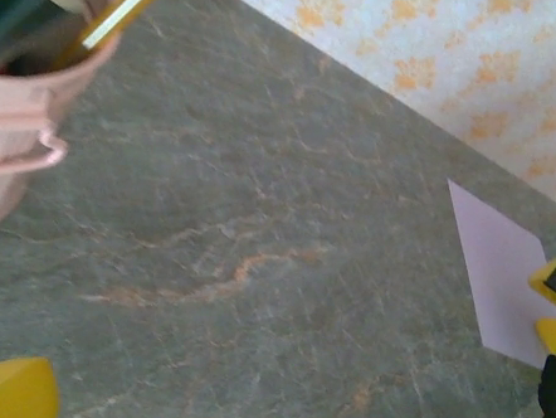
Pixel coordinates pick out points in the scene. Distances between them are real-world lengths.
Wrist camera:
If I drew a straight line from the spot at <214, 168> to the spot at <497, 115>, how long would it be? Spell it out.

forty-three centimetres

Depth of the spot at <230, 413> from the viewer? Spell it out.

twenty-six centimetres

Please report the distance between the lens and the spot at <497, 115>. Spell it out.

sixty-one centimetres

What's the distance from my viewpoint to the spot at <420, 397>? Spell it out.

thirty-six centimetres

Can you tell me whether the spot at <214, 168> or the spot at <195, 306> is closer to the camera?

the spot at <195, 306>

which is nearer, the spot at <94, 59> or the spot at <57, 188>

the spot at <94, 59>

